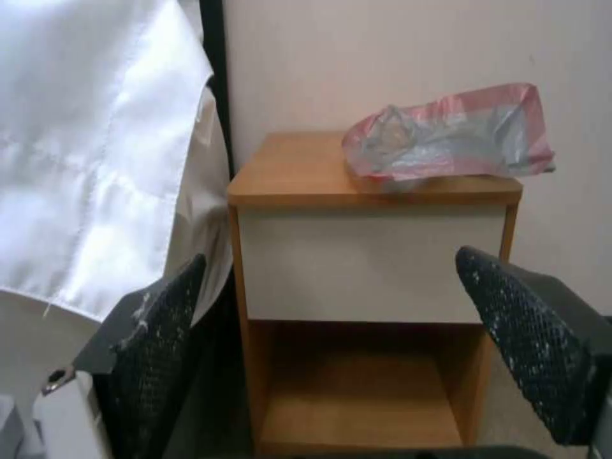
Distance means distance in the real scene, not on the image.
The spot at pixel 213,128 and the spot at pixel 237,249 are 0.195 m apart.
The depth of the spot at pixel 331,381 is 0.688 m.
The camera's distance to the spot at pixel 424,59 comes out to 0.665 m.
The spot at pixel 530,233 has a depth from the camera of 0.774 m.
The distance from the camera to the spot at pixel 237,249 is 0.469 m.
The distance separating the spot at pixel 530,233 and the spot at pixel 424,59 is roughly 0.429 m.
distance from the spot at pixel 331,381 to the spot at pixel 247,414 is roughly 0.200 m
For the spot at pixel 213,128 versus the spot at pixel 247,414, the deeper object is the spot at pixel 247,414.
